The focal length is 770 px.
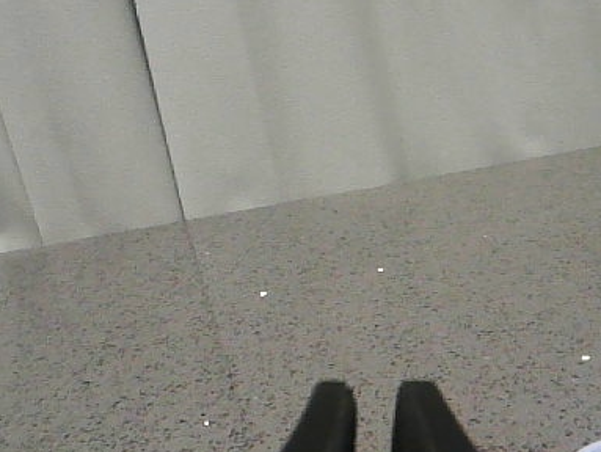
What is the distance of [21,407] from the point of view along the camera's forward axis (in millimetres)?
401

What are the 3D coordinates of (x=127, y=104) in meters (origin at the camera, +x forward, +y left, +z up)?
(0.637, 0.137, 0.098)

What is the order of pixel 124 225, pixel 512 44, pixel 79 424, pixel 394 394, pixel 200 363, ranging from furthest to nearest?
pixel 124 225
pixel 512 44
pixel 200 363
pixel 79 424
pixel 394 394

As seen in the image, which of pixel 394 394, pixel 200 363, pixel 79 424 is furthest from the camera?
pixel 200 363

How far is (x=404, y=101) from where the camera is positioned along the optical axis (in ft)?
2.053

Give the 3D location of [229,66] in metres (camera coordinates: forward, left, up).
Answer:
(0.621, 0.055, 0.126)

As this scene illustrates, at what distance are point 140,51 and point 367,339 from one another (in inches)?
13.63

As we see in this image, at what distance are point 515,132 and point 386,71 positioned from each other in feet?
0.384

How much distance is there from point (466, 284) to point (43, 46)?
39.4 cm

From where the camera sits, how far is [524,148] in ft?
2.050

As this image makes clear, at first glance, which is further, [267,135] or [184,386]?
[267,135]

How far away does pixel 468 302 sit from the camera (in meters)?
0.399

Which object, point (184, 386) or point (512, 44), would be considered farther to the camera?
point (512, 44)

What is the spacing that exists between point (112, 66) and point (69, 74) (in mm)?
34

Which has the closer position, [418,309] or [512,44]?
[418,309]

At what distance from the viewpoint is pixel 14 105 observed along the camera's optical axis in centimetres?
64.1

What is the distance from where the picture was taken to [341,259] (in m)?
0.499

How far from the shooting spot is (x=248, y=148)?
64.1cm

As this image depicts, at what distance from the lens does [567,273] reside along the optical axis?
406 mm

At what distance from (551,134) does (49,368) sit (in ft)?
1.361

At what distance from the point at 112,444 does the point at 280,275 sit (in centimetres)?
17.5

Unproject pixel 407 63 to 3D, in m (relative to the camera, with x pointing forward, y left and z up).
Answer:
(0.617, -0.086, 0.131)

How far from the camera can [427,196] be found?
23.21 inches
